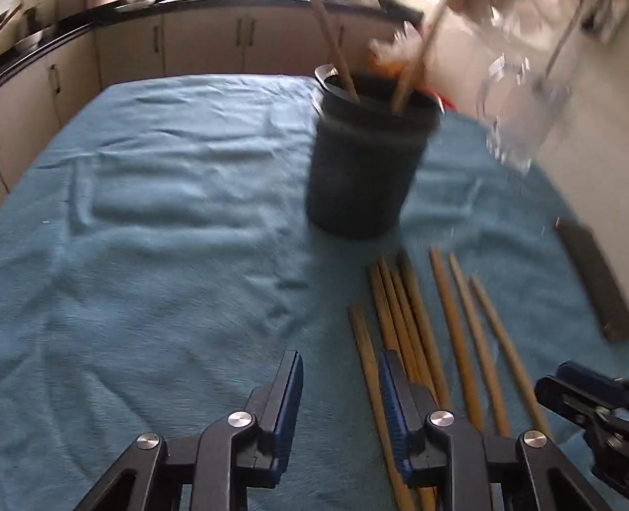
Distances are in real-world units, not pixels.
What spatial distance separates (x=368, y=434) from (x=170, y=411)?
0.344 feet

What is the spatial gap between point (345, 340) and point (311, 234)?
0.271 feet

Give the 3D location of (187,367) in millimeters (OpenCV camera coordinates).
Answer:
(-70, 59, 151)

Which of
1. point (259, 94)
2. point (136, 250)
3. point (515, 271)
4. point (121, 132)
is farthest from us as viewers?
point (259, 94)

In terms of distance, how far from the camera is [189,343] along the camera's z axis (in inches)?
6.31

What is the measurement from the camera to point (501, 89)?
14.13 inches

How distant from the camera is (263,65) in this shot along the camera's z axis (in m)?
1.184

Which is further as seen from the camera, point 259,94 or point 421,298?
point 259,94

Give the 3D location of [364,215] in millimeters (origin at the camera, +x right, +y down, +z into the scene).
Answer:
(34, -27, 209)

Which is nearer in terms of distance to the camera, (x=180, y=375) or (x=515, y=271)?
(x=180, y=375)

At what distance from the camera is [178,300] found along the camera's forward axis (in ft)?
0.577

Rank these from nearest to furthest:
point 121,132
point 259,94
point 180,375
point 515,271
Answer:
point 180,375 < point 515,271 < point 121,132 < point 259,94

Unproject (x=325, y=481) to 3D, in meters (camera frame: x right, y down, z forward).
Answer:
(0.003, 0.110, 0.124)

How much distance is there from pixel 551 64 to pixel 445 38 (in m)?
0.554

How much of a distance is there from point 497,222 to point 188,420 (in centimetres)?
30.9

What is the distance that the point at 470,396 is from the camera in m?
0.157

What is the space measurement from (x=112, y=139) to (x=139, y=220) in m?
0.155

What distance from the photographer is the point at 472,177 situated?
321mm

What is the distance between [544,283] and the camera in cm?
23.4

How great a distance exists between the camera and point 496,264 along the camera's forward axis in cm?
23.7

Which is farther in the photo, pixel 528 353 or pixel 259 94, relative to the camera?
pixel 259 94

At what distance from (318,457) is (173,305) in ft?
0.388

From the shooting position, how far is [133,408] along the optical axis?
0.130 m
